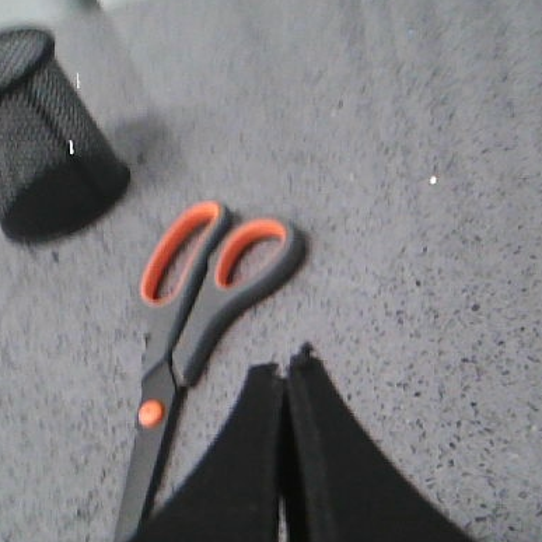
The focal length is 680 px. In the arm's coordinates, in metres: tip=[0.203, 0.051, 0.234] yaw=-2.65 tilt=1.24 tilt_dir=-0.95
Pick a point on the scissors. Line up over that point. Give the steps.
Scissors: pixel (188, 318)
Where the gripper would land: below the image
Error right in the image ≈ -0.086 m
Error up in the image ≈ 0.137 m
Image right, in the arm's axes = (cos(yaw), sin(yaw)) = (cos(-2.65), sin(-2.65)) = (-0.882, -0.472)
Image up, in the arm's axes = (-sin(yaw), cos(yaw)) = (0.472, -0.882)
Move = error right × image right + error up × image up = -0.086 × (-0.882, -0.472) + 0.137 × (0.472, -0.882) = (0.141, -0.080) m
New position = tip + move = (0.203, 0.051) + (0.141, -0.080) = (0.344, -0.029) m
Distance to move = √(0.141² + (-0.080)²) = 0.162 m
Lined up before moving (within 0.02 m)? 0.162 ≥ 0.02, so no
